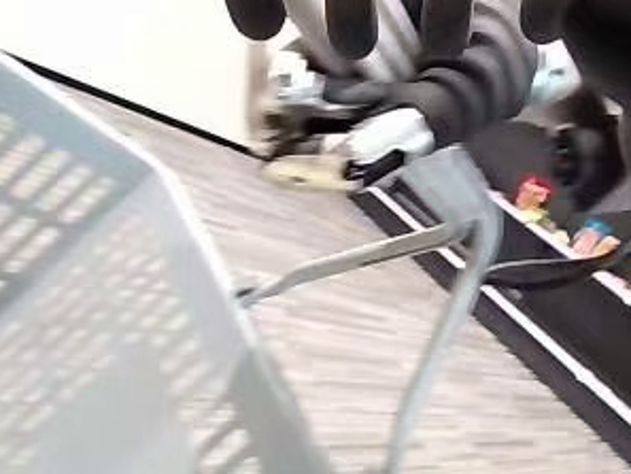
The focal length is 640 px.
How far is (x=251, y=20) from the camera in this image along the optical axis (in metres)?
0.166

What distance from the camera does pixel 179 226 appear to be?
0.940 ft

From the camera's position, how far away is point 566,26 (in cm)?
9.1

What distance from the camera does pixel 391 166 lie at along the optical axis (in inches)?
7.37

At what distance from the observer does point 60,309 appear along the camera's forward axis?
31.2 centimetres

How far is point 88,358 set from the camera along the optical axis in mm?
288

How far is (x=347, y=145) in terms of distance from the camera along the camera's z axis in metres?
0.183

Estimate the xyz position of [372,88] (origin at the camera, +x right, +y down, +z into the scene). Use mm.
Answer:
(16, -42, 179)

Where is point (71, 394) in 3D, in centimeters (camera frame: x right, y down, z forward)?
(-9.8, 6.3, 28.5)

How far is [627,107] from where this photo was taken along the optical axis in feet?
0.285

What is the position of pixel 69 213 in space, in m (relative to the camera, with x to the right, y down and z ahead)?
(-0.111, -0.012, 0.316)

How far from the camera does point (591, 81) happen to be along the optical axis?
3.50 inches
